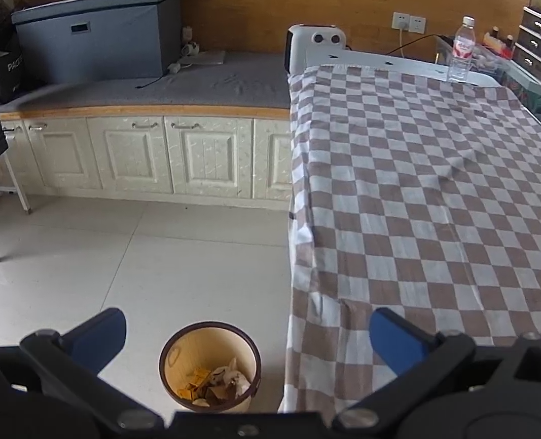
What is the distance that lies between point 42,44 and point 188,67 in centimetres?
70.1

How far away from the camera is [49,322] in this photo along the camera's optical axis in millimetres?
1159

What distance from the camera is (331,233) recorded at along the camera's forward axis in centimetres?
49.0

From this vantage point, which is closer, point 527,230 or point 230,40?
point 527,230

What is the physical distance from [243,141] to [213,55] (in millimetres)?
558

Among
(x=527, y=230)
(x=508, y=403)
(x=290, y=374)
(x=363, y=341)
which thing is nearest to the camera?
(x=508, y=403)

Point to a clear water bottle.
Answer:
(462, 49)

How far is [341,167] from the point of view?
61.1 cm

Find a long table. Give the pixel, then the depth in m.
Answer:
(421,181), 0.596 m

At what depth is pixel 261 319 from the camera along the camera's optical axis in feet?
4.08

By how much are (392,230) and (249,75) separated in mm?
1168

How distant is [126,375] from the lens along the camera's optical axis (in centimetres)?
104.7

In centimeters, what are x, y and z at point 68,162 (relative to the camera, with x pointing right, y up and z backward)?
(-92.0, 26.3, -153.6)

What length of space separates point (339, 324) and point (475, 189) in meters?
0.39

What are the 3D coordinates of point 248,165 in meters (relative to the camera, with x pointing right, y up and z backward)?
(-0.089, 0.216, -1.506)

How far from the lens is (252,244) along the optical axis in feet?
4.92

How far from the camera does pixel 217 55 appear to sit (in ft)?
5.46

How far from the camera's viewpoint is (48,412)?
5.1cm

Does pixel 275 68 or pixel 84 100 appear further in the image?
pixel 275 68
